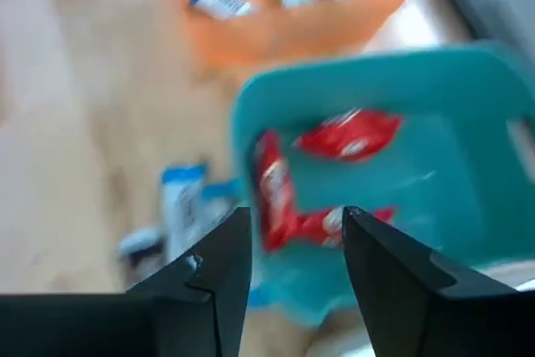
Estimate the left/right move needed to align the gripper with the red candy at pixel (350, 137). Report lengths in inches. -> 1.9 in right.
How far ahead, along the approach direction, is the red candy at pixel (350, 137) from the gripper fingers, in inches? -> 6.0 in more.
